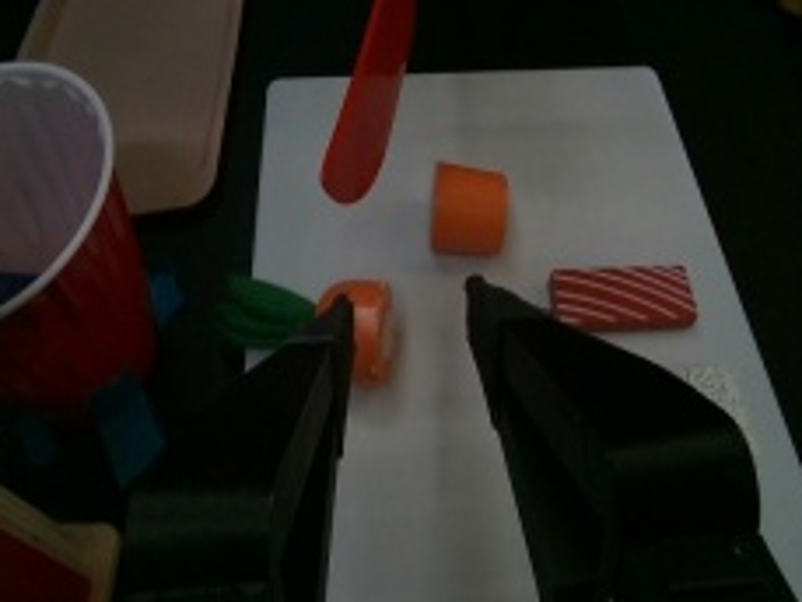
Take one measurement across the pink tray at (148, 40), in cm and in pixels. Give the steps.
Real span ≈ 14.9 cm
Edges: (23, 47), (227, 76)
Span in pixels = √((227 − 23)² + (76 − 47)²) = 206 px
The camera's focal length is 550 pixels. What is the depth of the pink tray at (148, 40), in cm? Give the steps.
Depth = focal length × real span ÷ span in pixels = 550 × 14.9 ÷ 206 = 39.8 cm
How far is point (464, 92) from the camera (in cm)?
38.4
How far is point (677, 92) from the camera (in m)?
0.390
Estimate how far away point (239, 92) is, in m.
0.386
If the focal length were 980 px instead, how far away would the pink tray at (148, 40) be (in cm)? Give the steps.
Depth = focal length × real span ÷ span in pixels = 980 × 14.9 ÷ 206 = 70.9 cm
